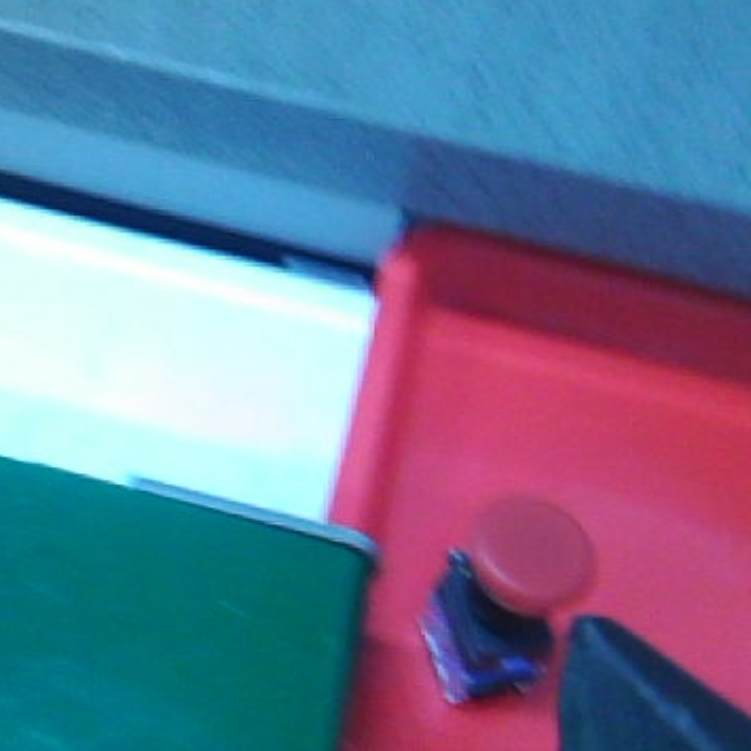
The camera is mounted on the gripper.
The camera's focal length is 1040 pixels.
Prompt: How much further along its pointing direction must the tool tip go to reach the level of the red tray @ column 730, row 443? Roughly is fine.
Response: about 316 millimetres

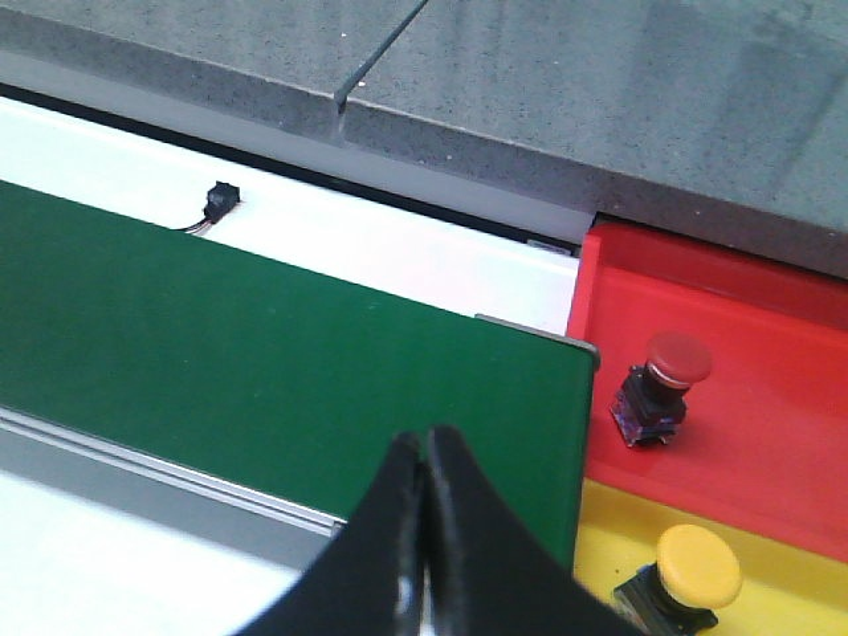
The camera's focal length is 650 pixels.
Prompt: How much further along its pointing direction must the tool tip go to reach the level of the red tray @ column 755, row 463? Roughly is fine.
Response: about 271 millimetres

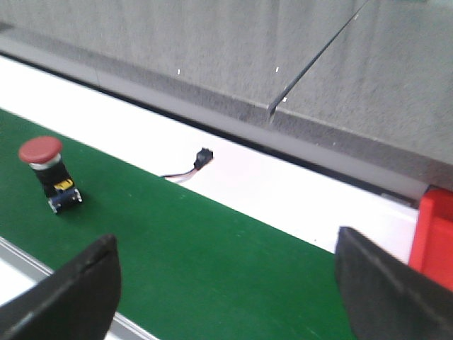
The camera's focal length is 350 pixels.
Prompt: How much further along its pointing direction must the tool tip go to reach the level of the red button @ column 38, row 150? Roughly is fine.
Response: about 212 millimetres

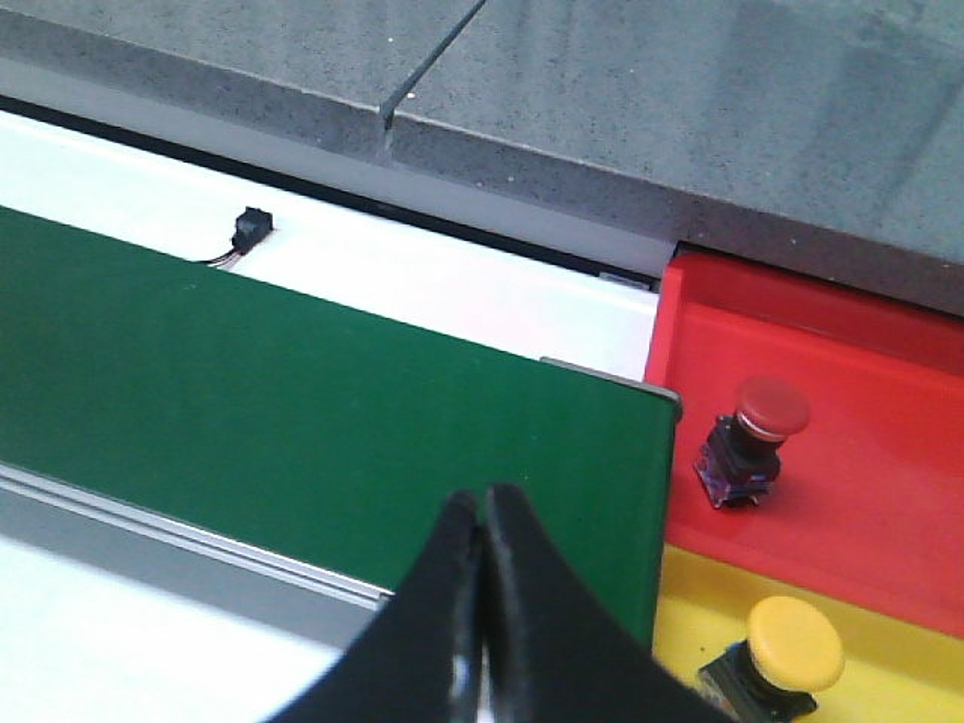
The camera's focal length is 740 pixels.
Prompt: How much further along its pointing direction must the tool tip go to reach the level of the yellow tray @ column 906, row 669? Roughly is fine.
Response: about 192 millimetres

